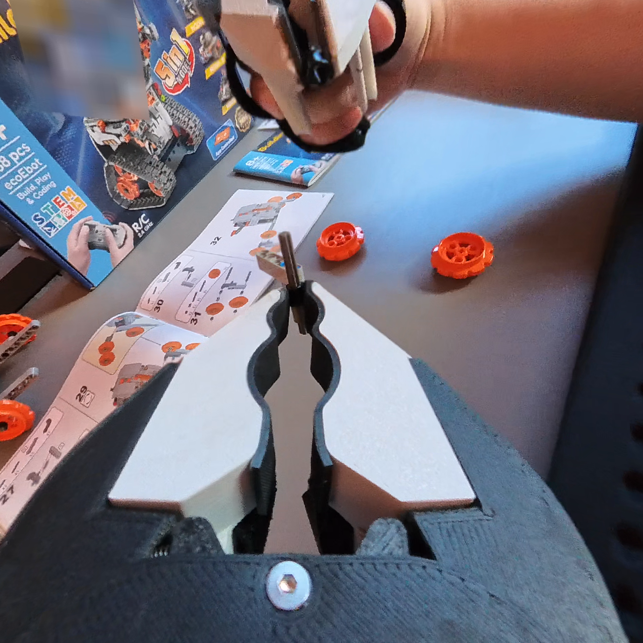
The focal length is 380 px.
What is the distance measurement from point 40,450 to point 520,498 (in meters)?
0.334

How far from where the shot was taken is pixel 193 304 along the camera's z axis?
0.322 metres

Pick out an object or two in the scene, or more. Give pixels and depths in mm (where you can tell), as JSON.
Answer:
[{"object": "small grey beam", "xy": [272, 263]}, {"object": "open booklet", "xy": [191, 302], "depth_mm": 324}, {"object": "table", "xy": [482, 336], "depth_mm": 237}]

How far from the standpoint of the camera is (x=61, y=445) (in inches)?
10.75

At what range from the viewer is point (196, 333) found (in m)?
0.306

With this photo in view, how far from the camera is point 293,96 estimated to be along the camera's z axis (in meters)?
0.162

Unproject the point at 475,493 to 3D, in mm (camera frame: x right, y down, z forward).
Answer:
(26, 30, 67)

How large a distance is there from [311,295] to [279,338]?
0.059 ft

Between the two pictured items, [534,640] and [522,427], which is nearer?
[534,640]

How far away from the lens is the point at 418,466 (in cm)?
7.1

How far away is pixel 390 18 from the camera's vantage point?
0.538ft

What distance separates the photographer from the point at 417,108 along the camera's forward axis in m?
0.421

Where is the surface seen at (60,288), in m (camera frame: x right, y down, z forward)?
(-0.301, -0.038, 0.415)

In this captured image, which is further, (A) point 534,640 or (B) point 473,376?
(B) point 473,376

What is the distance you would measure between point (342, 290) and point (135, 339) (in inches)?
6.85

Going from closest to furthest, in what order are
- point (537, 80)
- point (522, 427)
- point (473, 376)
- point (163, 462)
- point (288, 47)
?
point (163, 462)
point (288, 47)
point (522, 427)
point (473, 376)
point (537, 80)

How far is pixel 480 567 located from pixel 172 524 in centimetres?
4.8

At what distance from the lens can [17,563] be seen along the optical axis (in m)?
0.053
